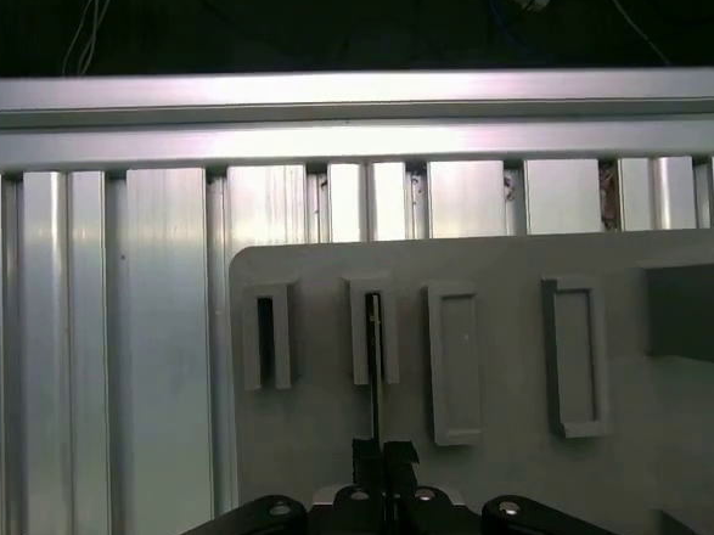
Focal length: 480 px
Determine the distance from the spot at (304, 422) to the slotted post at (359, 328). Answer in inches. Estimated: 1.7 inches.
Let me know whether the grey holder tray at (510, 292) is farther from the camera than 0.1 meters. yep
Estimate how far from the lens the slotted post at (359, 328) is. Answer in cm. Around 16.9 centimeters.
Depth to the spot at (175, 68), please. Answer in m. 1.025 meters, roughly.
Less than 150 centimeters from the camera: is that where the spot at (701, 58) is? yep
